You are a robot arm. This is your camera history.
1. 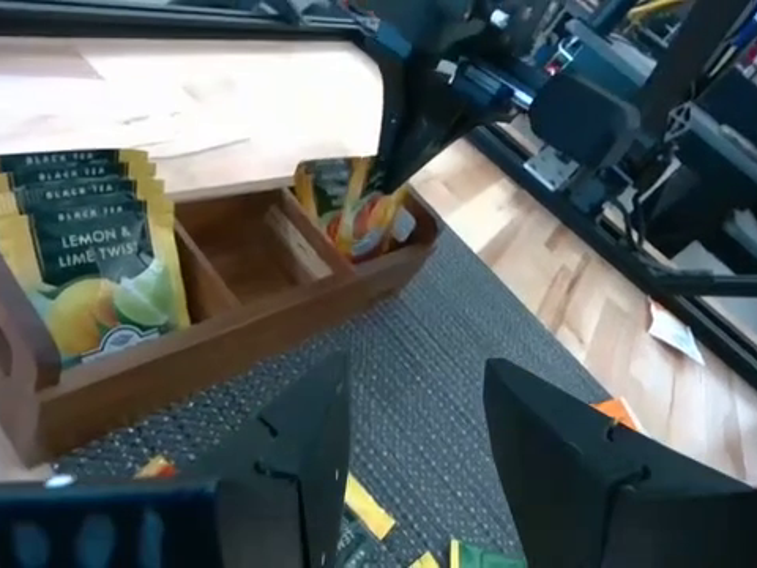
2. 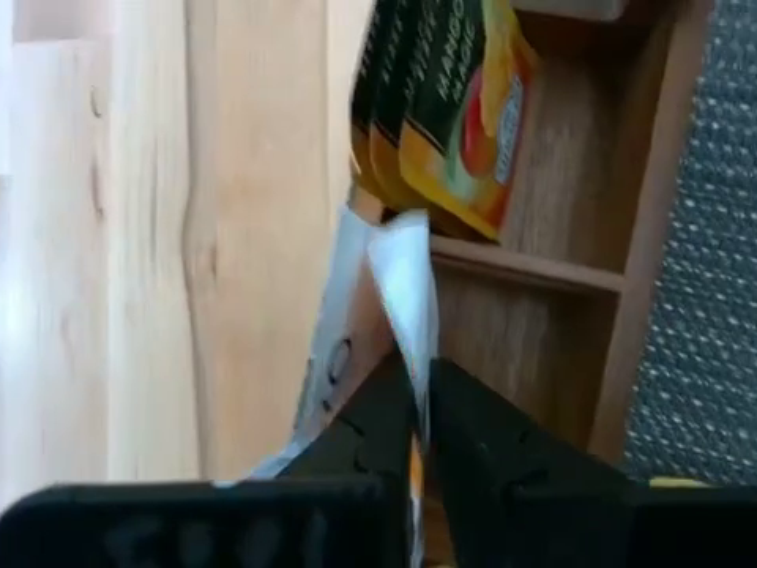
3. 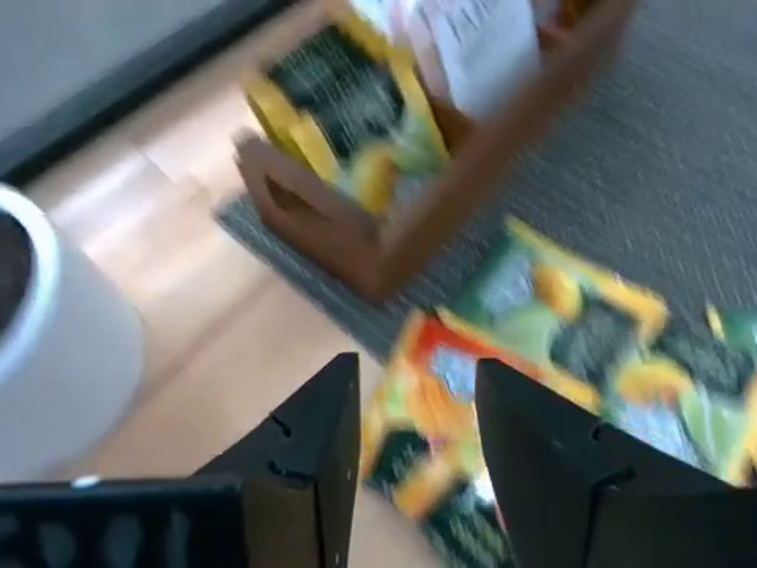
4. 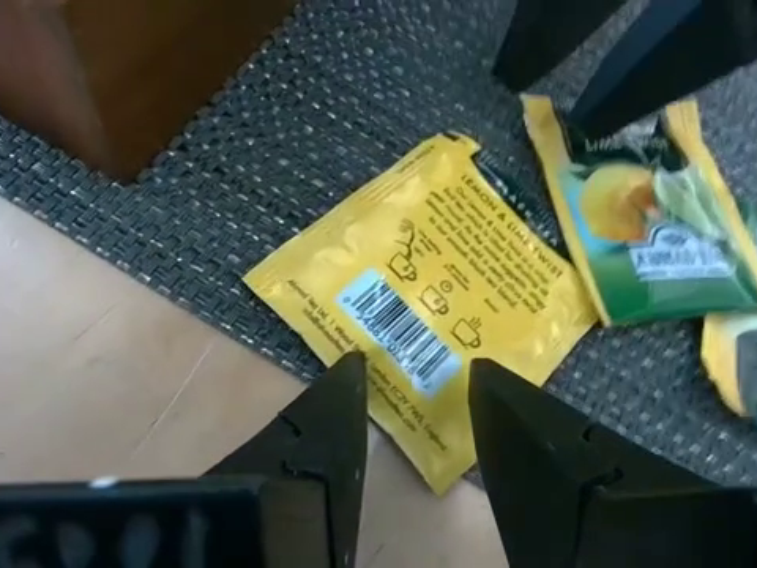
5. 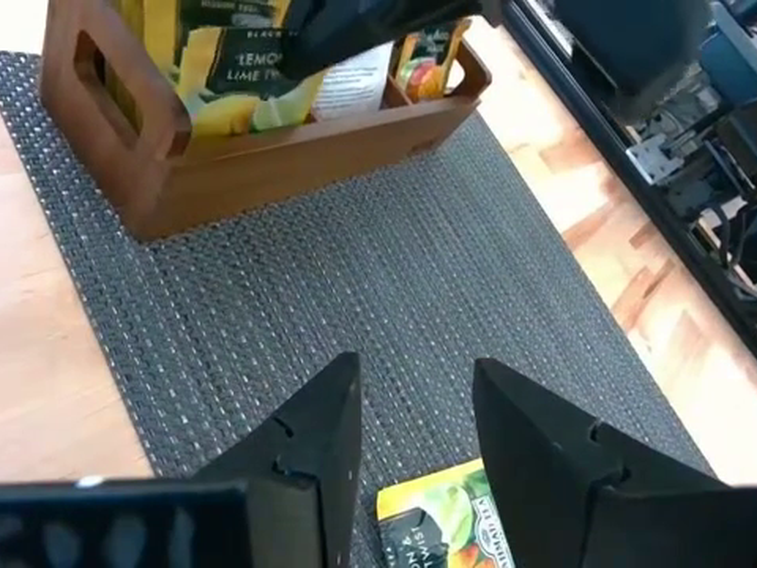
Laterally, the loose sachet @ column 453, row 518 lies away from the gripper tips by 1 inch right.
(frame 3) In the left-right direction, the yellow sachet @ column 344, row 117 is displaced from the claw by 1 inch left.
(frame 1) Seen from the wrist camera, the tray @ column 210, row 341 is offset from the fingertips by 3 inches left.
